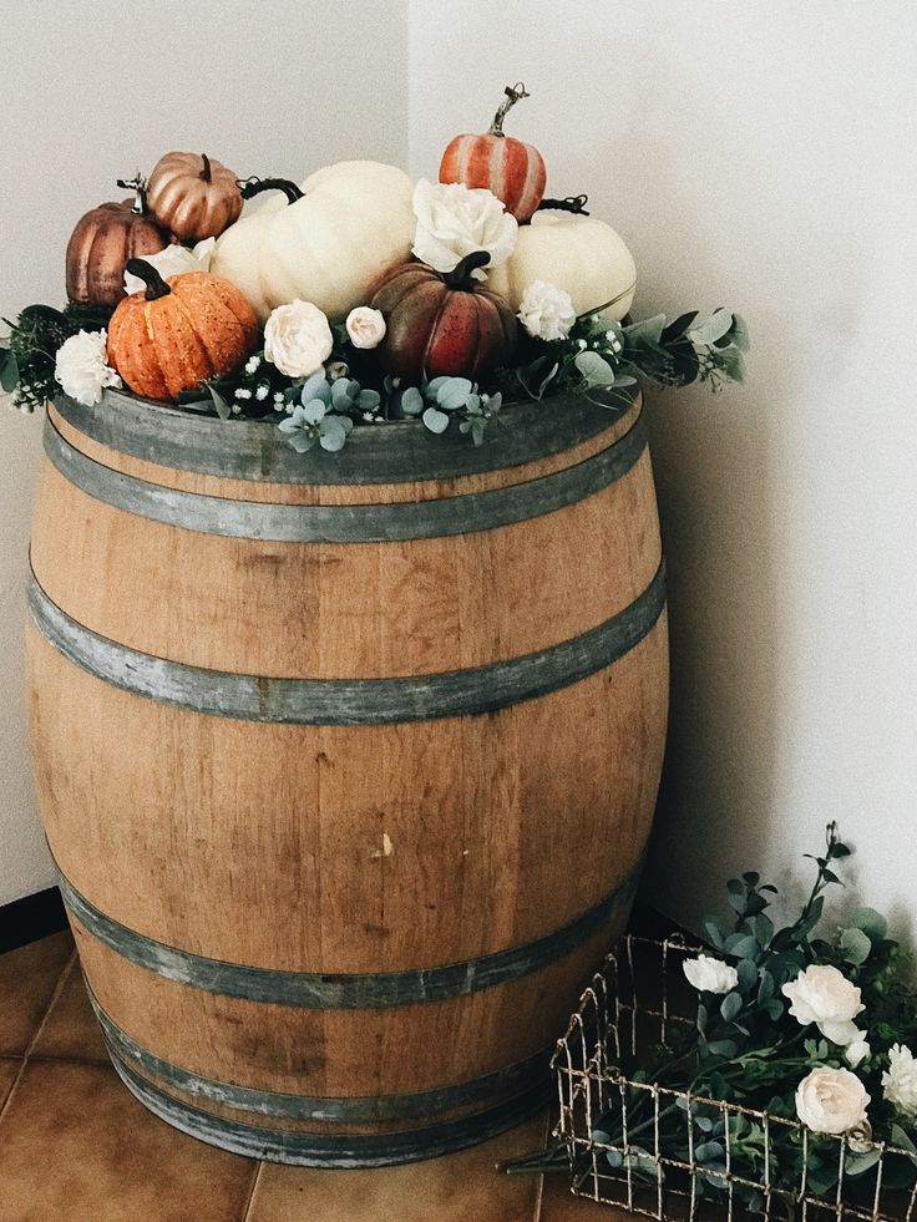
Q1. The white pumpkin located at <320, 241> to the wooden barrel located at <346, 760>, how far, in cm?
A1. The distance is about 55.0cm.

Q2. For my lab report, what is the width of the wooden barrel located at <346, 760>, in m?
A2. roughly 0.669m

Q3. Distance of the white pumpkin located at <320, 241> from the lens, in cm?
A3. Around 215.9cm.

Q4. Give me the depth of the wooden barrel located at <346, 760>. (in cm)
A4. It's about 212.5cm away.

